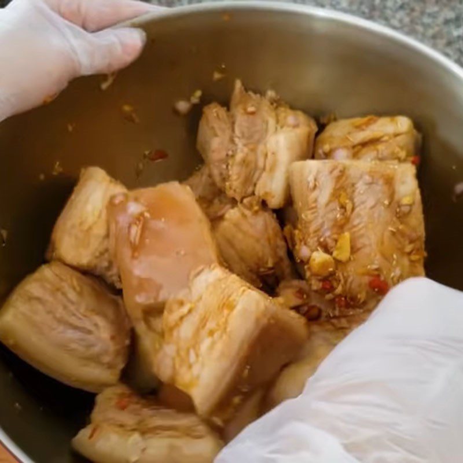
physical length of the marinated meat chunk seen at (157, 254): 7.7 centimetres.
estimated width of the marinated meat chunk seen at (157, 254): 4.2 centimetres.
the chopped garlic piece seen at (342, 247) measured length: 1.2 centimetres.
